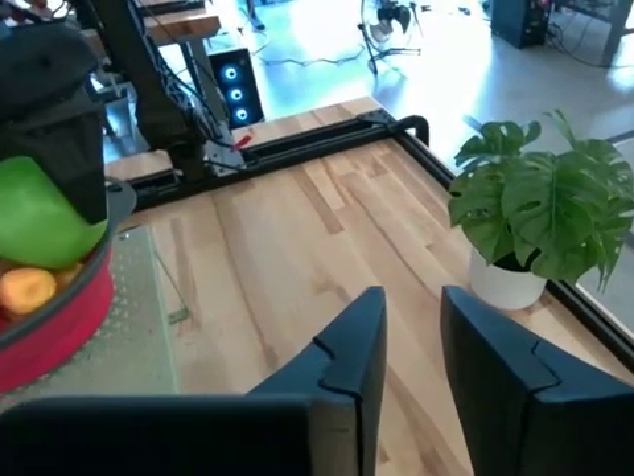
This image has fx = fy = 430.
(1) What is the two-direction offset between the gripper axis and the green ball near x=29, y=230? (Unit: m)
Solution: 0.237 m to the left, 0.038 m down.
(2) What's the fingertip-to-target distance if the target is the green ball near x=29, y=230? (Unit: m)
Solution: Approximately 0.290 m.
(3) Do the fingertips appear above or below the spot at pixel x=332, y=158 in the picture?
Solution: Below.
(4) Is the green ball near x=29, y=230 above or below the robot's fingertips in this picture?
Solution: Above.
